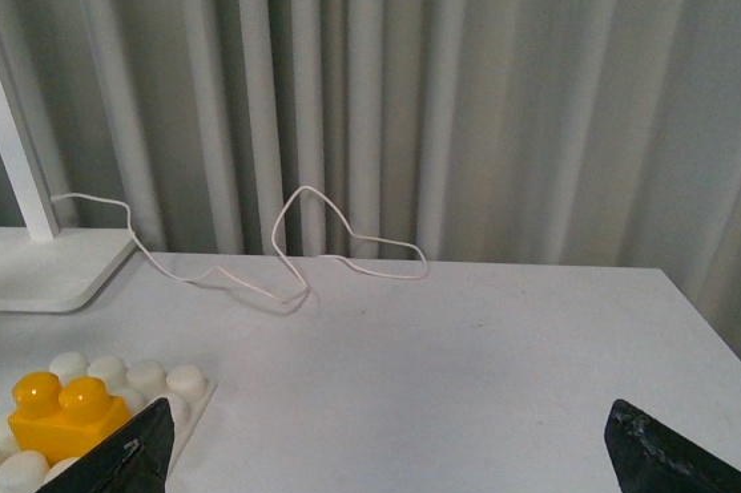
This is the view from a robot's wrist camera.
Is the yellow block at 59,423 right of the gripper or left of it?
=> left
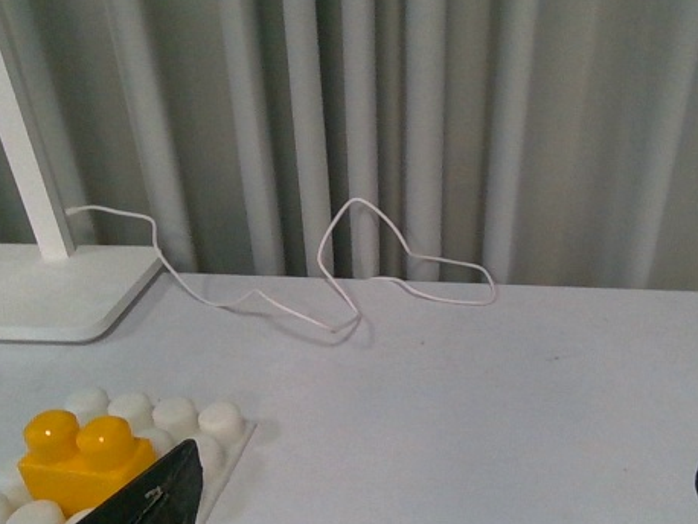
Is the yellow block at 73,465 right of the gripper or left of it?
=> left
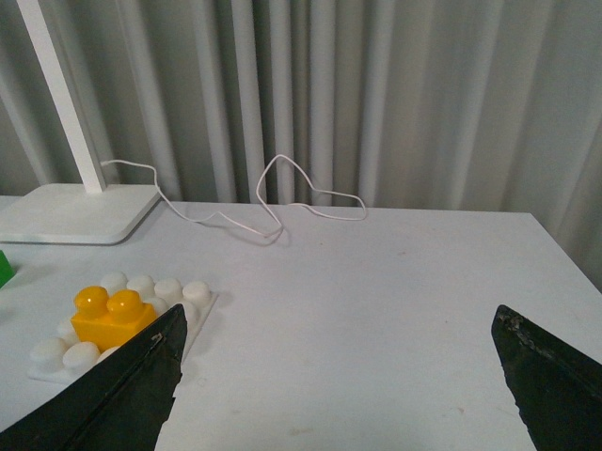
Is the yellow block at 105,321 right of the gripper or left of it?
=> left
